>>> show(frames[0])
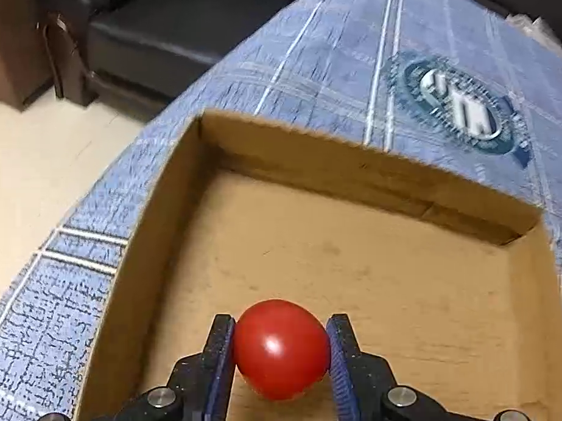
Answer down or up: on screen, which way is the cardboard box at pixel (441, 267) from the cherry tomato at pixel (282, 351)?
up
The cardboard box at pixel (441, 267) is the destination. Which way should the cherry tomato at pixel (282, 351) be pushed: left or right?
right
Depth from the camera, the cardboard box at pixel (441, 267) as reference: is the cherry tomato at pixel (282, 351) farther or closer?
closer
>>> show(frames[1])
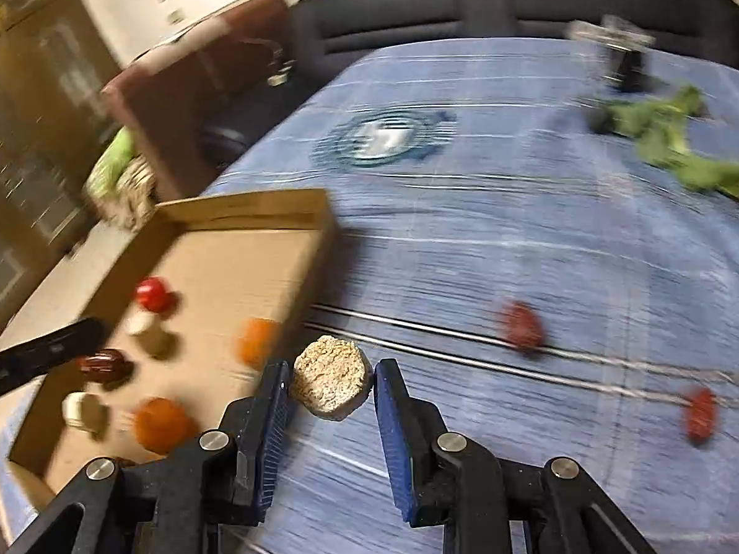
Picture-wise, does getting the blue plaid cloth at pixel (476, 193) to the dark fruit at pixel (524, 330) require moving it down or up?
down
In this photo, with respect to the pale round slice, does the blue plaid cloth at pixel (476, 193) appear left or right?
right
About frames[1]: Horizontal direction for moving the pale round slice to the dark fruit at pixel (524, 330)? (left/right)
right
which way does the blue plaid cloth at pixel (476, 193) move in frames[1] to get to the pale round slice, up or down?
down
